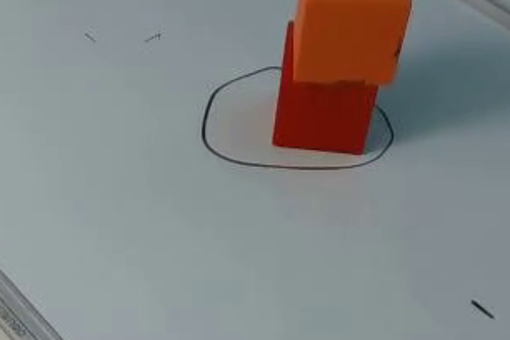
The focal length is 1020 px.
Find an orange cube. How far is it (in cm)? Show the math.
Location: (355, 0)
Opposite edges: (297, 13), (409, 16)
Apparent size = √((409 − 297)² + (16 − 13)²) = 112 px
Physical size ≈ 5.3 cm
Depth = focal length × physical size ÷ apparent size = 1020 × 5.3 ÷ 112 = 48.3 cm
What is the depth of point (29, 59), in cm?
63.7
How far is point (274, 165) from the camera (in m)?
0.566
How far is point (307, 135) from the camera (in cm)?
56.3
